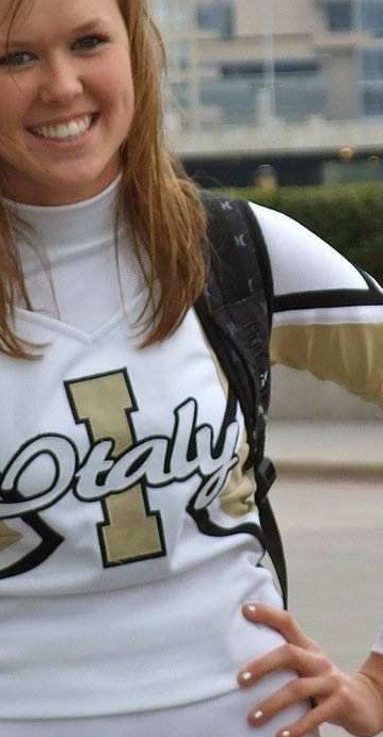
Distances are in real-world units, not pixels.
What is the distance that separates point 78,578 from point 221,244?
378mm

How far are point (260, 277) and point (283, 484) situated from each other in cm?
1052

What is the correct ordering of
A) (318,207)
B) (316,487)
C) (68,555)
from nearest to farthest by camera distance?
1. (68,555)
2. (316,487)
3. (318,207)

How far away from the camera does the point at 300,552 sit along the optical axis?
10024mm

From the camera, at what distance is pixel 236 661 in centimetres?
183

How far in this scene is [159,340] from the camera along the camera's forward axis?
72.5 inches

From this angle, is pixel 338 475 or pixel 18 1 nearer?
pixel 18 1

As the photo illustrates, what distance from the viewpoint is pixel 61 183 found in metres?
1.88

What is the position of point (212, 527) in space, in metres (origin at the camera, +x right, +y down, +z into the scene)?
(0.02, 0.14, 1.83)

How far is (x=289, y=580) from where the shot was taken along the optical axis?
910 cm

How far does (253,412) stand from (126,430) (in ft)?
0.53

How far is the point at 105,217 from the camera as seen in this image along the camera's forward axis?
6.27 feet

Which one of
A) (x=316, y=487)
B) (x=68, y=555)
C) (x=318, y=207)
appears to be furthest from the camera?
(x=318, y=207)

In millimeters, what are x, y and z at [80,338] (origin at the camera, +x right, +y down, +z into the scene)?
(-102, -28, 1840)

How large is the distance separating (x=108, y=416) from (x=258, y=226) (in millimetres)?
292

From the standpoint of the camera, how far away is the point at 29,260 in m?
1.88

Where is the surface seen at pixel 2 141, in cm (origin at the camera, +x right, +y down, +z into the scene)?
(-18, -22, 189)

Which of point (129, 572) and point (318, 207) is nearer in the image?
point (129, 572)

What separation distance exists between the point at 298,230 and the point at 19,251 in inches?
11.3

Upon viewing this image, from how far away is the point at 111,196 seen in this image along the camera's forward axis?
1.92 meters

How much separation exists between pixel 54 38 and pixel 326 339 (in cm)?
41

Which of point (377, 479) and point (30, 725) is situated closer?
point (30, 725)

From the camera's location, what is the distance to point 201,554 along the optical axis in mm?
1815
